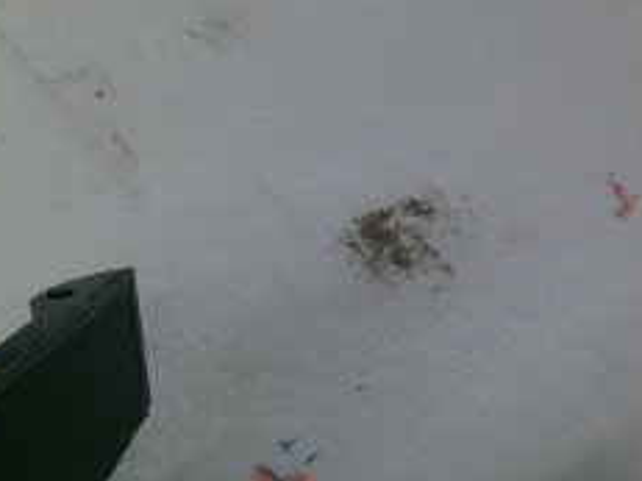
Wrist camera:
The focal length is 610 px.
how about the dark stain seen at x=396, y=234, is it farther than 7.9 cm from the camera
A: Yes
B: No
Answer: A: Yes
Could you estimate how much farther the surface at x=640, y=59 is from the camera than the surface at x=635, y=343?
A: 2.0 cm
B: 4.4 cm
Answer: B: 4.4 cm
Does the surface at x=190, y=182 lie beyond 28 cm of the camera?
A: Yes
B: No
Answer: B: No
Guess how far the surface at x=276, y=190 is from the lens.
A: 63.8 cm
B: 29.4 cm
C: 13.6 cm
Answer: C: 13.6 cm
